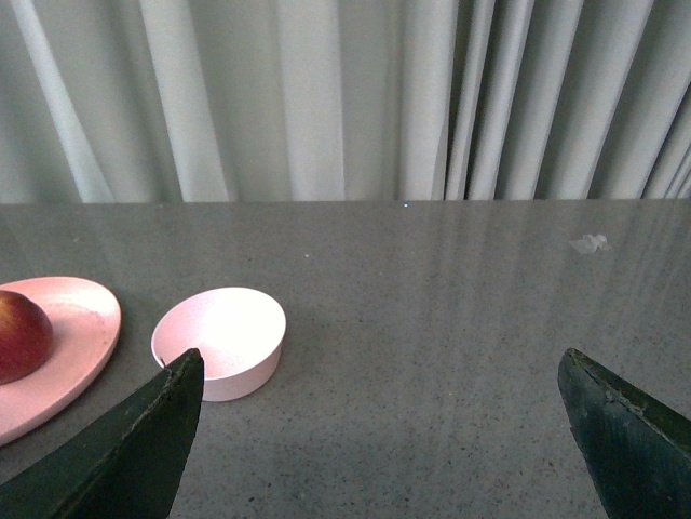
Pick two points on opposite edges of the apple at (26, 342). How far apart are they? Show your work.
Actual span ≈ 7.0 cm
Endpoints: (26, 297), (26, 374)
Apparent span = 374 - 297 = 77 px
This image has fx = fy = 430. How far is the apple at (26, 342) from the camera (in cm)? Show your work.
Distance from the camera = focal length × actual span / apparent span = 430 × 7.0 / 77 = 39.1 cm
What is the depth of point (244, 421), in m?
0.356
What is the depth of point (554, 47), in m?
0.558
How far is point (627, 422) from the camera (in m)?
0.078
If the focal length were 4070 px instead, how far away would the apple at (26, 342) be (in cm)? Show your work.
Distance from the camera = focal length × actual span / apparent span = 4070 × 7.0 / 77 = 370.0 cm
